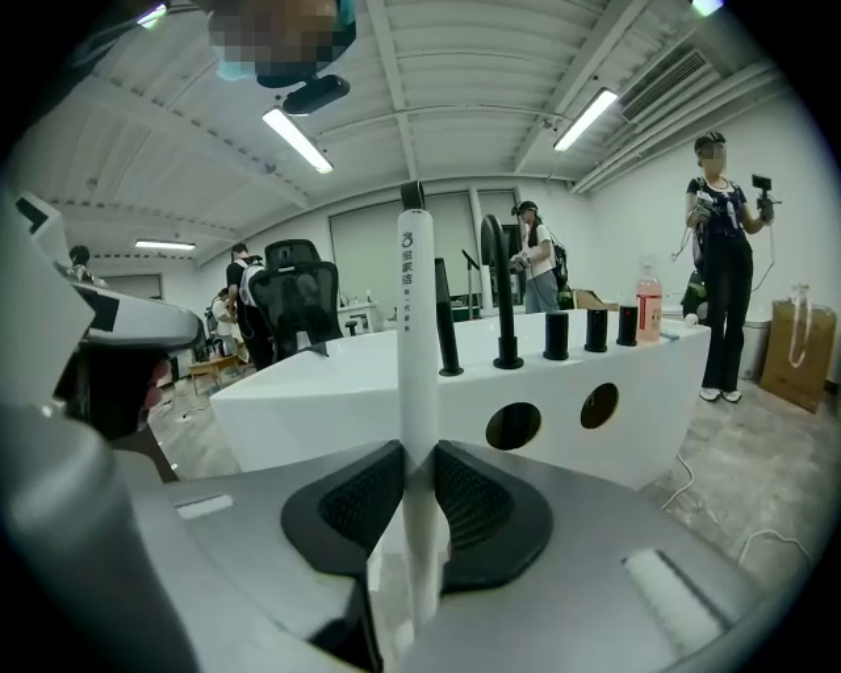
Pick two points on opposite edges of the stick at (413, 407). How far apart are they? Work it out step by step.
Actual span ≈ 2.0 cm
Endpoints: (399, 407), (437, 407)
Span in the image = 437 − 399 = 38 px
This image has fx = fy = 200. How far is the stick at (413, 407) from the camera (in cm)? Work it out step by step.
Depth = focal length × actual span ÷ span in the image = 200 × 2.0 ÷ 38 = 10.5 cm
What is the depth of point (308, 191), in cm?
254.4
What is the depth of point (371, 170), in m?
2.45
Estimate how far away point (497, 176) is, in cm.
276.4
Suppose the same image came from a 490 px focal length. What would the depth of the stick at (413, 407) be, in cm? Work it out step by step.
Depth = focal length × actual span ÷ span in the image = 490 × 2.0 ÷ 38 = 25.8 cm
